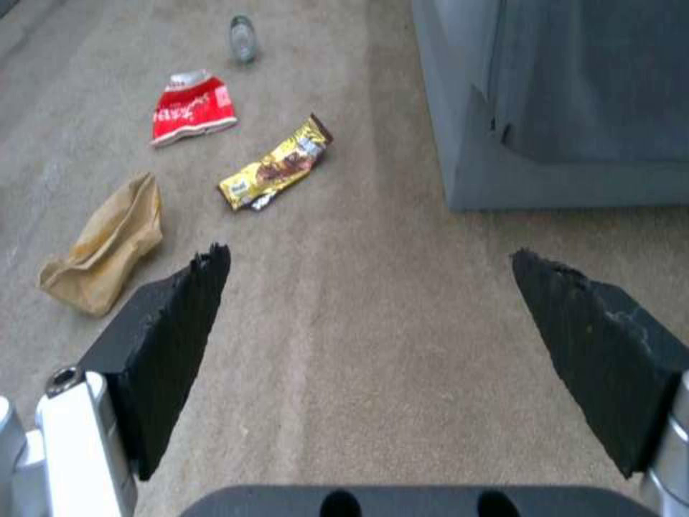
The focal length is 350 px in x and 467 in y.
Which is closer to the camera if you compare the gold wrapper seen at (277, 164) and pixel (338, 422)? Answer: pixel (338, 422)
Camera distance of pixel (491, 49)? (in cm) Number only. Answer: 33.4
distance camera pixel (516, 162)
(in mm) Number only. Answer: 473
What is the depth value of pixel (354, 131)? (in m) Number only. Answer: 0.669
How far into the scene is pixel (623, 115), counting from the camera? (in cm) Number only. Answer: 34.7
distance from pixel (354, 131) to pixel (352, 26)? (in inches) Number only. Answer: 13.2
